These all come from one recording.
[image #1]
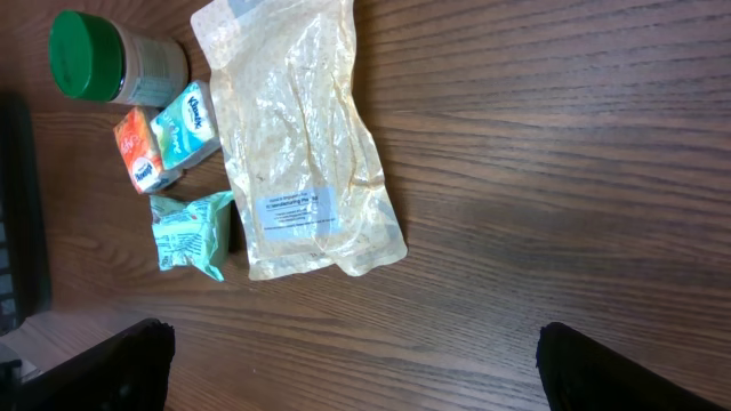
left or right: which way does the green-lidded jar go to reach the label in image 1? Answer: right
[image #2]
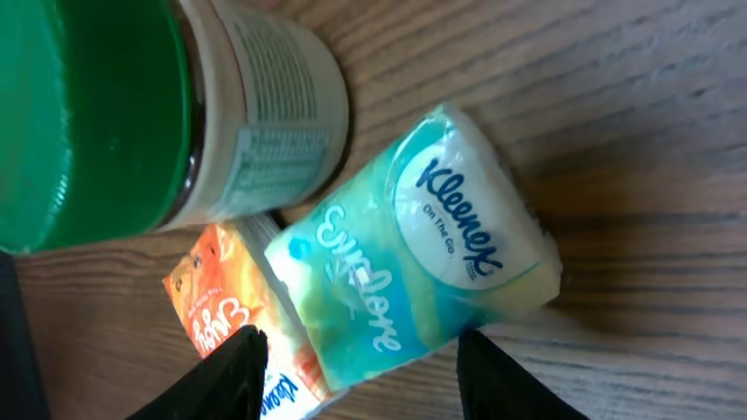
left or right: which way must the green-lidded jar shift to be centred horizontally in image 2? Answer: right
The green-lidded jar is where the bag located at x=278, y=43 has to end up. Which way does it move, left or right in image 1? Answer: left
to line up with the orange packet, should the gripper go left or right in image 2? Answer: left
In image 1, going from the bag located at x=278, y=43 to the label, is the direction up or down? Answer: down
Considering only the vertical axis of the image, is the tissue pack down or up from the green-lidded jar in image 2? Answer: down
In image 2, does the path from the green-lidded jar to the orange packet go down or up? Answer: down
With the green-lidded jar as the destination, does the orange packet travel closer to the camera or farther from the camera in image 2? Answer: closer
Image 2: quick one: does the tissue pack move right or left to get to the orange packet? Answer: left
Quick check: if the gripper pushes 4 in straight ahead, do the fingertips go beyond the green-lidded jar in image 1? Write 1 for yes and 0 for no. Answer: 0
